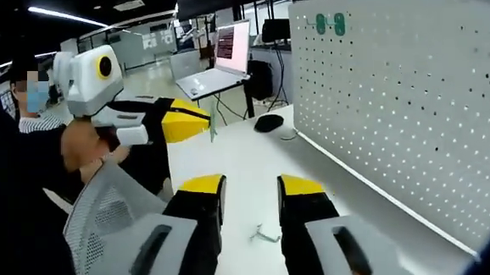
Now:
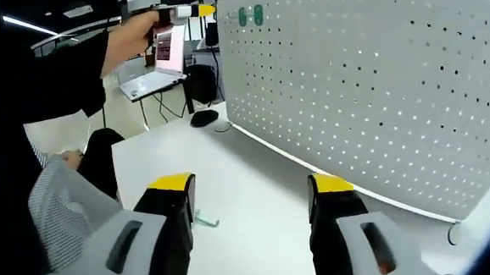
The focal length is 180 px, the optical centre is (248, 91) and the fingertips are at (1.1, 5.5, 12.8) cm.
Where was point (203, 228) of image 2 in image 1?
[263, 243]
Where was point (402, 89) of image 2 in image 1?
[459, 116]
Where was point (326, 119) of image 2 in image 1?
[388, 137]
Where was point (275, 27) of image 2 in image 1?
[347, 39]
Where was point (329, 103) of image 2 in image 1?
[393, 122]
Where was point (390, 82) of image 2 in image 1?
[449, 108]
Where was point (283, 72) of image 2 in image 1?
[352, 85]
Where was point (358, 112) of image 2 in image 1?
[417, 134]
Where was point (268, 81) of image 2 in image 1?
[336, 93]
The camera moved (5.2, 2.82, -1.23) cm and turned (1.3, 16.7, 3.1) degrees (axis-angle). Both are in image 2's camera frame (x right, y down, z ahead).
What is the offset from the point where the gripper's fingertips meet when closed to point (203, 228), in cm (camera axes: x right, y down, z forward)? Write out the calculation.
Same point in image 1: (263, 243)
Lens distortion: too large to triangulate
Depth ~ 22.7 cm
Right of the camera ~ -7.5 cm
Down from the camera ~ 22.8 cm
Offset = (right, down, depth) - fingertips = (-7.5, 22.8, 22.7) - (1.1, 5.5, 12.8) = (-8.6, 17.3, 9.9) cm
Between the fingers? no
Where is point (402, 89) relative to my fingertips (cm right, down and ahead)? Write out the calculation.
Same point in image 1: (459, 116)
Lens distortion: too large to triangulate
Depth ~ 17.8 cm
Right of the camera ~ 21.0 cm
Down from the camera ~ -0.3 cm
Offset = (right, down, depth) - fingertips = (21.0, -0.3, 17.8) - (1.1, 5.5, 12.8) = (19.9, -5.8, 5.0) cm
Between the fingers? no
